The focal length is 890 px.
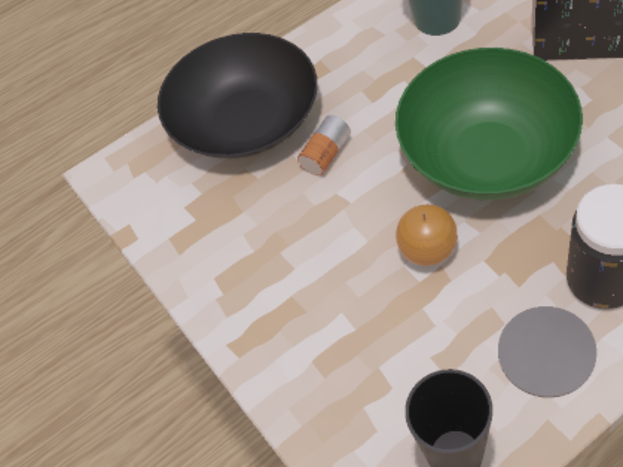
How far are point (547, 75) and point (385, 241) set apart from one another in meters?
0.25

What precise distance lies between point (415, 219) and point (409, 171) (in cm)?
11.5

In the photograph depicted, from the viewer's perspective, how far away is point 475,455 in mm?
712

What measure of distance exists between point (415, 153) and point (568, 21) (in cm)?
23.1

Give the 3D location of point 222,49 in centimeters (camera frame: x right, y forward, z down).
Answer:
(-10.2, 106.9, -21.4)

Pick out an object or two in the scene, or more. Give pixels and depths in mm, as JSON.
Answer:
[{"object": "coaster", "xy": [547, 351], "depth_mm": 821}, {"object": "bowl", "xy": [237, 95], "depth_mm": 1066}, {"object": "cup", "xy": [451, 421], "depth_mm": 784}]

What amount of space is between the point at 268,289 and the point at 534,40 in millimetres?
411

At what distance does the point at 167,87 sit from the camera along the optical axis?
3.419 feet

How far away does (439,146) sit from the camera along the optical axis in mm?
970

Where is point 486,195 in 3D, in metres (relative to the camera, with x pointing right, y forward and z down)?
(0.173, 0.866, -0.038)

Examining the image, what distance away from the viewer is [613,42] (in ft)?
3.22

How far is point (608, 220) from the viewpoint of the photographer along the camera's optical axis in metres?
0.76

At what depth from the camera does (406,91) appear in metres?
0.95

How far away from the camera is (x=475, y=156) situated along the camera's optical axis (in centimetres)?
95.8

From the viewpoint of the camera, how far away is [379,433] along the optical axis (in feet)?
2.68
